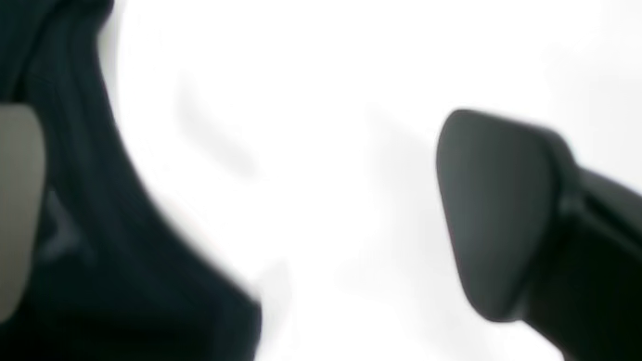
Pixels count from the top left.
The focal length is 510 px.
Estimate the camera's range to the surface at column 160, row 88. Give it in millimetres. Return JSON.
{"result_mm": 181}

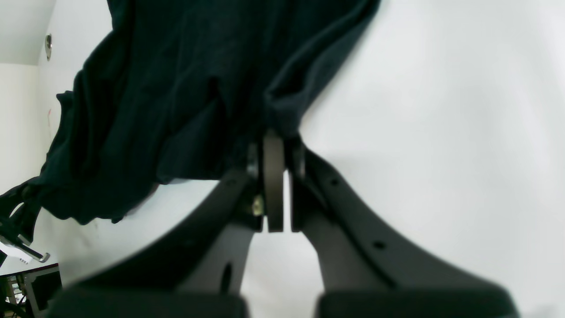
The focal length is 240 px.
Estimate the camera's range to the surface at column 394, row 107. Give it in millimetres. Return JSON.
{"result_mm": 157}

